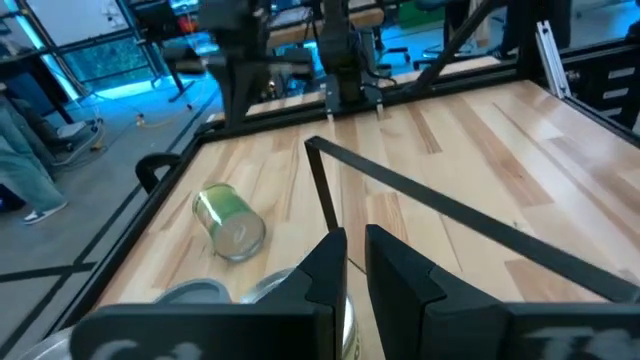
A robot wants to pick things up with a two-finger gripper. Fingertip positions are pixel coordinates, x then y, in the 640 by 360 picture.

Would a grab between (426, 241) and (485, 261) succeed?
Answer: No

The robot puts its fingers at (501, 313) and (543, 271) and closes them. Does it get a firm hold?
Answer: No

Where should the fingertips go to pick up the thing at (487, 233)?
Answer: [[385, 235], [422, 207]]

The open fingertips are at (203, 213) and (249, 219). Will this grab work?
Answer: No

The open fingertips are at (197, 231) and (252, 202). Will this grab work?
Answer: Yes

